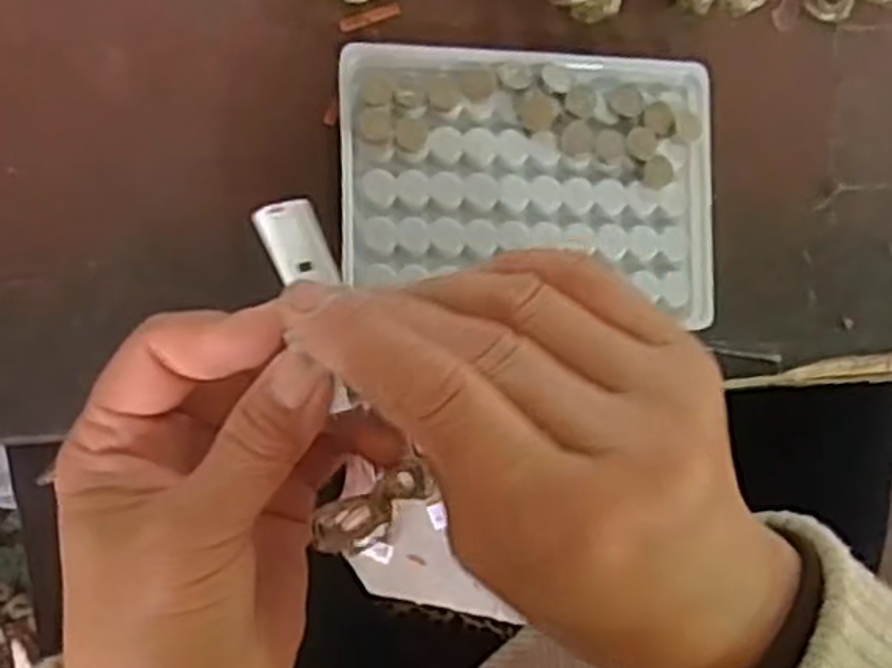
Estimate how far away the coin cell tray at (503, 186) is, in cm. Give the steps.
Edges: (340, 186), (712, 186)
Actual size ≈ 12.9 cm
Apparent size = 712 − 340 = 372 px
Focal length ≈ 990 px
Distance from the camera = focal length × actual size ÷ apparent size = 990 × 12.9 ÷ 372 = 34.3 cm
